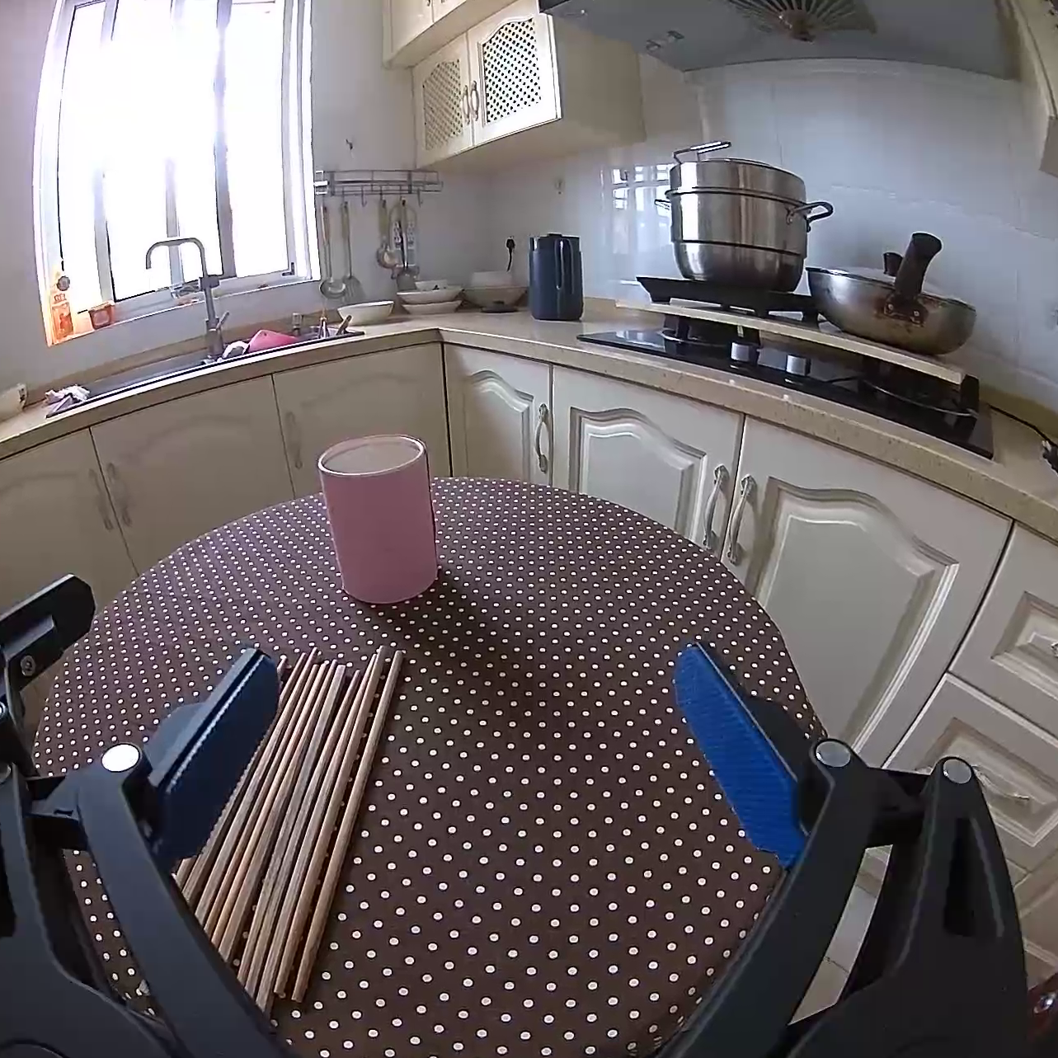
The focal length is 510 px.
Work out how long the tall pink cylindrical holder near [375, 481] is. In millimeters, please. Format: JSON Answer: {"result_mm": 137}
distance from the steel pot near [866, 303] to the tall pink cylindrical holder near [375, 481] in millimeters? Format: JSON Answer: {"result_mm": 724}
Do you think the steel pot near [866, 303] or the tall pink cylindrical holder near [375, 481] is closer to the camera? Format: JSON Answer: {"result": "tall pink cylindrical holder"}
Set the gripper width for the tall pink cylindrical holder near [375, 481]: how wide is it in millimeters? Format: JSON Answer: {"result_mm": 80}
